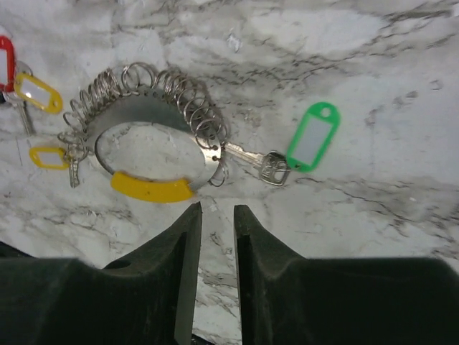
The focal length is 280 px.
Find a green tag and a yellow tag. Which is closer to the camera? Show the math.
Green tag: at (318, 127), depth: about 18.2 cm
Yellow tag: at (31, 89), depth: about 25.0 cm
Comparison: 18.2 < 25.0
Closer: green tag
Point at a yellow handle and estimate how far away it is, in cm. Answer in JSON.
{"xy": [176, 190], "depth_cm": 23.1}
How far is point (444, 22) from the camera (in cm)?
14.6
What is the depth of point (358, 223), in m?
0.19
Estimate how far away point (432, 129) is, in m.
0.16
